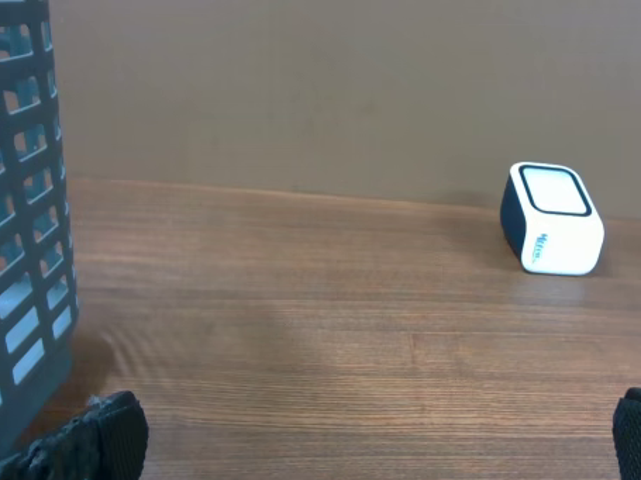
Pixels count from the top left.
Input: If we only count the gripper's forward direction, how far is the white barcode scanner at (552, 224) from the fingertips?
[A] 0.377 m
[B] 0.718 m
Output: [A] 0.377 m
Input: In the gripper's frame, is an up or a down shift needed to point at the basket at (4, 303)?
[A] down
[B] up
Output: [A] down
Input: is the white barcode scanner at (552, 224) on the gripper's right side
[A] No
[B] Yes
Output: [B] Yes
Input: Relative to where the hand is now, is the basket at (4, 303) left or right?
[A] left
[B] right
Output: [A] left
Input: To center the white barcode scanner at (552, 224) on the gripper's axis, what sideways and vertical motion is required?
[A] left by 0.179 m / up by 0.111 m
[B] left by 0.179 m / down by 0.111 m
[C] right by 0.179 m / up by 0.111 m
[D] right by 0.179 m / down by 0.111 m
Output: [D] right by 0.179 m / down by 0.111 m
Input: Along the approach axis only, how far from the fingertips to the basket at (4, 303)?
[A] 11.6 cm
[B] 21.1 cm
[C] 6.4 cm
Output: [A] 11.6 cm
